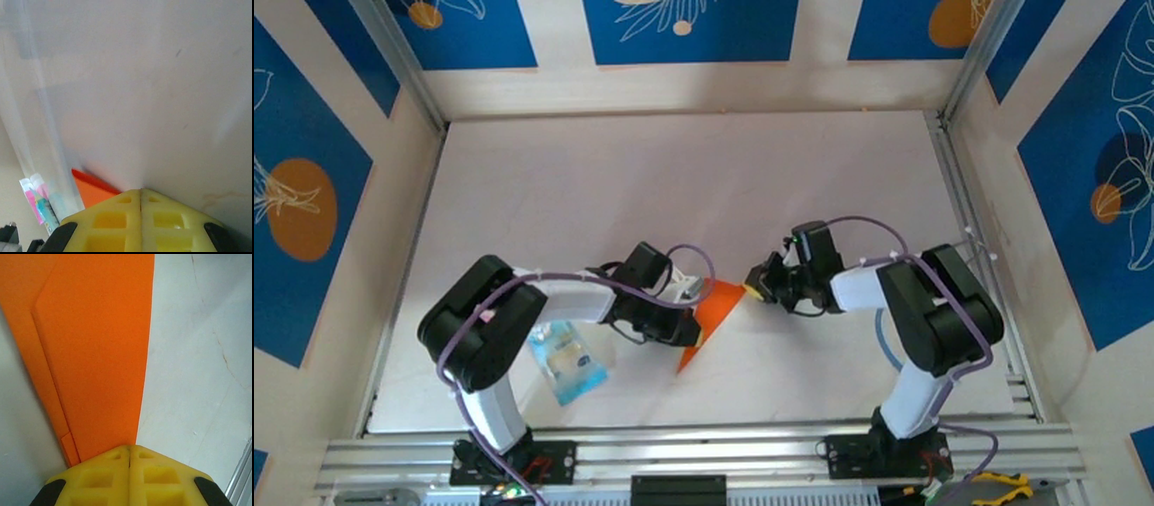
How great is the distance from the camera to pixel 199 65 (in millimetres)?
51

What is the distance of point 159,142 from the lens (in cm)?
7.3

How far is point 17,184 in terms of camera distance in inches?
26.62

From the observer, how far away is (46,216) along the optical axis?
1.210ft

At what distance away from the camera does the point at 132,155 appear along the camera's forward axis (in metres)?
0.092

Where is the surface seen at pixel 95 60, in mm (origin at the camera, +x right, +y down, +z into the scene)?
(-13, -28, 91)

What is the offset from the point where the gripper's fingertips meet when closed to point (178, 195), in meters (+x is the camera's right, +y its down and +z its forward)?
(0.012, -0.008, -0.019)

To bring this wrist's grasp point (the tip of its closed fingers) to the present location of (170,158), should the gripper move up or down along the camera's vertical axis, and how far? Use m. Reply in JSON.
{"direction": "up", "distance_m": 0.022}

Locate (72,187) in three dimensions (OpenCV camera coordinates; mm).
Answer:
(-52, 59, 202)

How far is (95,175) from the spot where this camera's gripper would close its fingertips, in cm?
5.2

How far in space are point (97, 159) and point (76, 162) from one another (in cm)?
4.3

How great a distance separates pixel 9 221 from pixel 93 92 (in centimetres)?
72.2

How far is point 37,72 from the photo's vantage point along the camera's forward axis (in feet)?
0.555

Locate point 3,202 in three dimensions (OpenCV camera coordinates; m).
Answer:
(-0.378, 0.236, 0.651)

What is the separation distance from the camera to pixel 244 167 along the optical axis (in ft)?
0.163

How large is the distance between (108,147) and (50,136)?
0.117m

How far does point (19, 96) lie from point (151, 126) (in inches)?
9.81

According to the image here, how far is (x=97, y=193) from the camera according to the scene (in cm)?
12.8

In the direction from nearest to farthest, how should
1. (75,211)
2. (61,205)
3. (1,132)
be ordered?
(75,211), (61,205), (1,132)

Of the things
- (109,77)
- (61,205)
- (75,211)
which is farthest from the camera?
(61,205)

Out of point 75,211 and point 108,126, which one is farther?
point 75,211

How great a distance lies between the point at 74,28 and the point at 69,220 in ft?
0.268

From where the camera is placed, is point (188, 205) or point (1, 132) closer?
point (188, 205)

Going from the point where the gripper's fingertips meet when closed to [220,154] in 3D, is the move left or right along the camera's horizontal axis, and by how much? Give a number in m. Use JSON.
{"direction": "right", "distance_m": 0.019}

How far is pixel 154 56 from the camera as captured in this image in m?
0.062

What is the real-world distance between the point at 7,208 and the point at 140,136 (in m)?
0.729

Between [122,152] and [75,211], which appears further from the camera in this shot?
[75,211]
